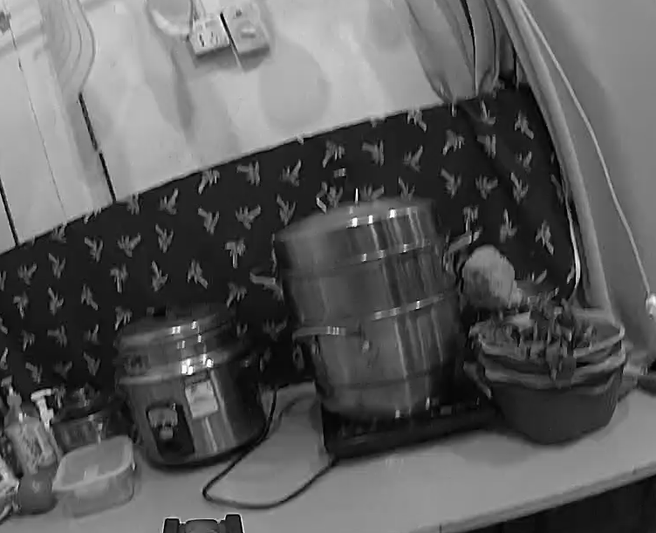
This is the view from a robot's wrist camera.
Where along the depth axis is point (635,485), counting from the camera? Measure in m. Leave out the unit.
0.724
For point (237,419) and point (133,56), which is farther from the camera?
point (133,56)
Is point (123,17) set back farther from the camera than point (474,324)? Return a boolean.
True
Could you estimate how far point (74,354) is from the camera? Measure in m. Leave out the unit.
1.162
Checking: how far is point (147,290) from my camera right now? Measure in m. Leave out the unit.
1.133
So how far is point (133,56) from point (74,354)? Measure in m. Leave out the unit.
0.749
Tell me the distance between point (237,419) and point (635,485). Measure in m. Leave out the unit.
0.701
